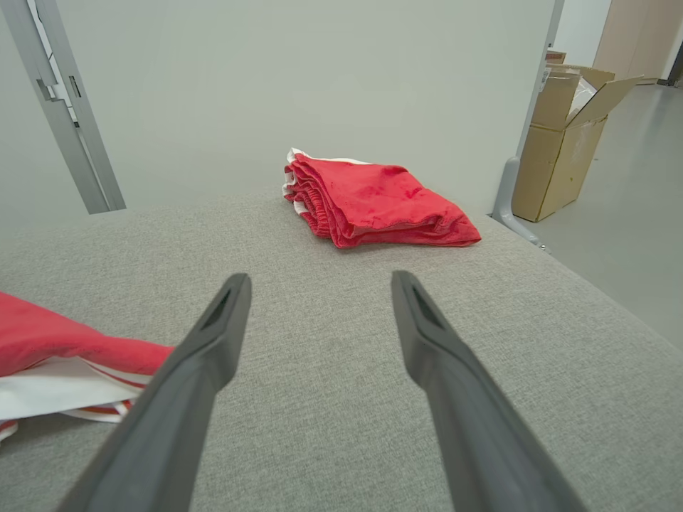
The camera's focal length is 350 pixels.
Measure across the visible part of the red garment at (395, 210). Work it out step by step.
Real size ≈ 21.1 cm
Endpoints: (284, 193), (471, 222)
Size in the image = √((471 − 284)² + (222 − 193)²) = 189 px
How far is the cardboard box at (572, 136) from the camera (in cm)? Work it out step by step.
Real size ≈ 44.2 cm
Endpoints: (546, 216), (595, 70)
Size in the image = √((595 − 546)² + (216 − 70)²) = 154 px
Distance = focal length × real size / size in the image = 350 × 44.2 / 154 = 100.5 cm
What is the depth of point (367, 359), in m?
0.23
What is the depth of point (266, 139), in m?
0.73
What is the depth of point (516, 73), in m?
0.79
